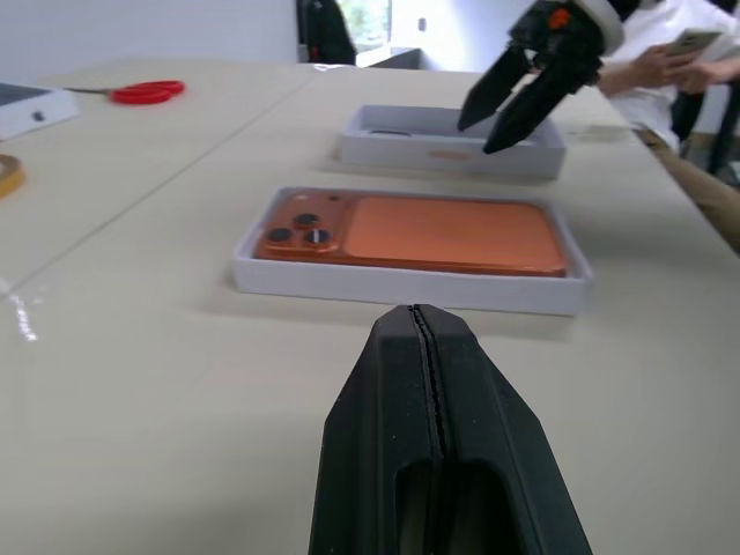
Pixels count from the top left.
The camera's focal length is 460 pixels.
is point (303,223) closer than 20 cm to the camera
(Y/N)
N.
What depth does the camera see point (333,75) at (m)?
About 0.679 m.
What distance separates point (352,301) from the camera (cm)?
About 23.4 cm.
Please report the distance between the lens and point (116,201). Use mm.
About 324 mm.
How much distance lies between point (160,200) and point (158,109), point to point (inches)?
About 10.2 in.
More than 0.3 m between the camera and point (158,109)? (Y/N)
Y.
